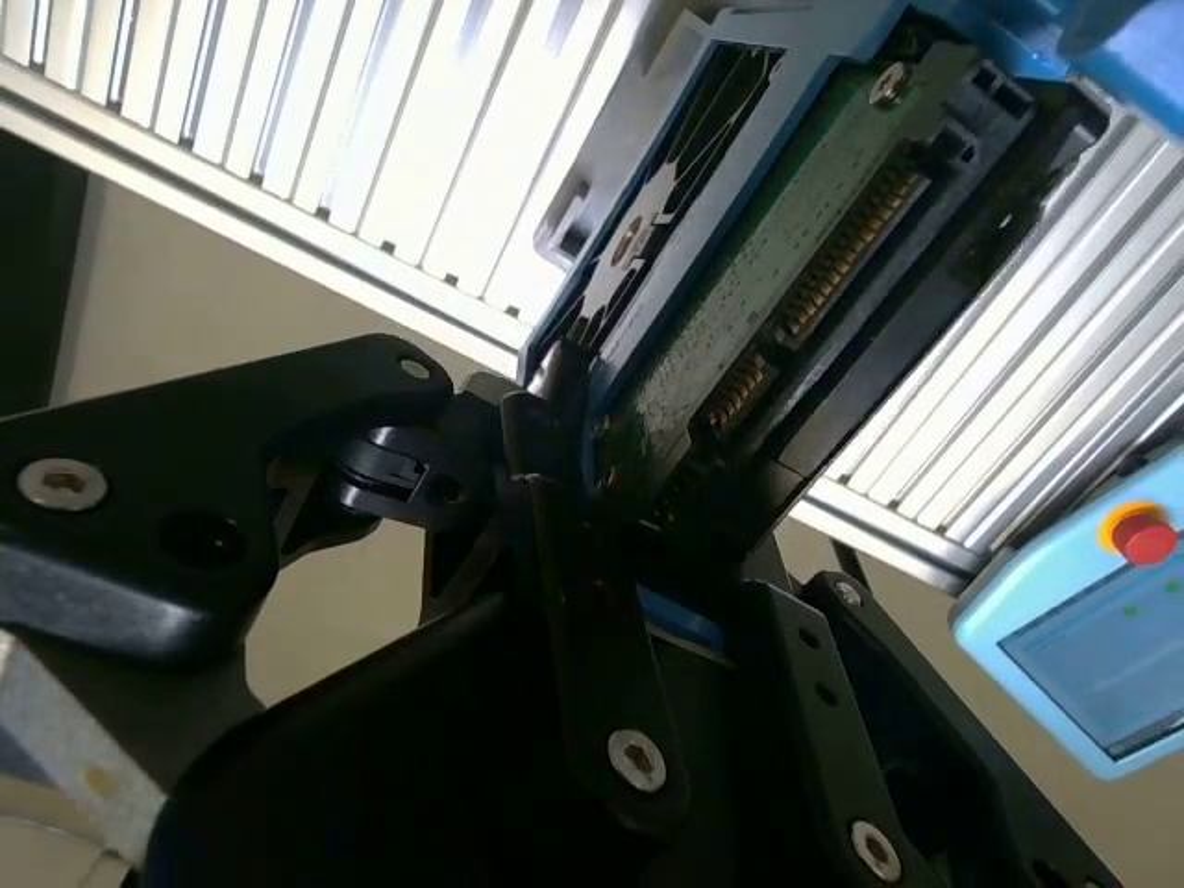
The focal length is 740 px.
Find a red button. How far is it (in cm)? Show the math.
Pixel: (1144, 537)
Opposite edges: (1126, 558), (1164, 520)
Apparent span = √((1164 - 1126)² + (558 - 520)²) = 54 px
Physical span ≈ 2.9 cm
Depth = focal length · physical span / apparent span = 740 · 2.9 / 54 = 39.7 cm
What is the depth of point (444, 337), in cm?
44.9
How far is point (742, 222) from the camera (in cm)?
11.4
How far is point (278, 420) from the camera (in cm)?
8.9
